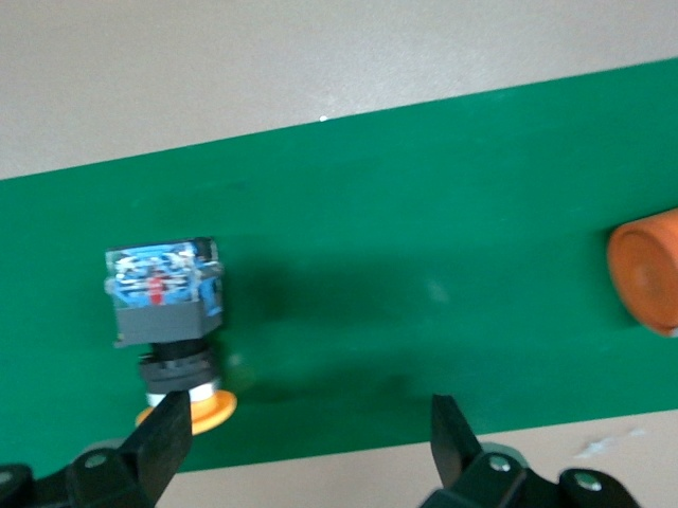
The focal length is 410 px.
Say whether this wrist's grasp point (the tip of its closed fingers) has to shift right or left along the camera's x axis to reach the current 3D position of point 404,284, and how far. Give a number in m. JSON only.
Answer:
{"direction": "right", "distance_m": 0.038}

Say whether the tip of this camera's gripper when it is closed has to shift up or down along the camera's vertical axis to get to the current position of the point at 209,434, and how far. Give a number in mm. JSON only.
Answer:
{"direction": "down", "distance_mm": 23}

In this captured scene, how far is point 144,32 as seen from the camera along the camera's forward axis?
234 mm

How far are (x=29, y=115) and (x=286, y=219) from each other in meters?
0.192

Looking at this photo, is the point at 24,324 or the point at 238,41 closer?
the point at 24,324

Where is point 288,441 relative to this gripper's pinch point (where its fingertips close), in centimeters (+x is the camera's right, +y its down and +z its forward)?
(-1.3, 2.6, 2.3)

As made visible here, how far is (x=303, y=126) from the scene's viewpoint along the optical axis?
0.169 m

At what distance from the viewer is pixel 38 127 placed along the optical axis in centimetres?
24.5

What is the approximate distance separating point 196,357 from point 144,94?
0.546ft

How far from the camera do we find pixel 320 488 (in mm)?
271

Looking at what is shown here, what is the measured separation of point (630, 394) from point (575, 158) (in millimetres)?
106

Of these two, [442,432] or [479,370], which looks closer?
[442,432]

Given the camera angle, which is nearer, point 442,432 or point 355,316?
point 442,432

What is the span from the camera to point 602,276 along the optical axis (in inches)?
6.79

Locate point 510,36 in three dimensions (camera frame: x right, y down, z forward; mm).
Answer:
(94, -123, 227)

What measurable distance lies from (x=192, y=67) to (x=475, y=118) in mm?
167

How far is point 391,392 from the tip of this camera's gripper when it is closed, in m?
0.038

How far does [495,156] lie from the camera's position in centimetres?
16.7

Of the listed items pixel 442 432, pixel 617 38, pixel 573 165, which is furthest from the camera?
pixel 617 38

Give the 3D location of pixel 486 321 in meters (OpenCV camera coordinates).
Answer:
(0.063, 0.028, 0.177)

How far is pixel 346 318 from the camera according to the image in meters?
0.179

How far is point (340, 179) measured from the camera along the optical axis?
17.1 centimetres

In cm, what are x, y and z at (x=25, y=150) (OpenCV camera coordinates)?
(-19.2, -6.4, 24.7)

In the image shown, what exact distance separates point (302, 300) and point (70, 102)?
0.193 m

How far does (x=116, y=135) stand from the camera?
24.4 cm

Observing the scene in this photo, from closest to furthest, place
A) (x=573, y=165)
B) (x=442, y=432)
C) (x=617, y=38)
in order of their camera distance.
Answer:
(x=442, y=432) → (x=573, y=165) → (x=617, y=38)

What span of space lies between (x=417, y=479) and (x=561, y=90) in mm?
241
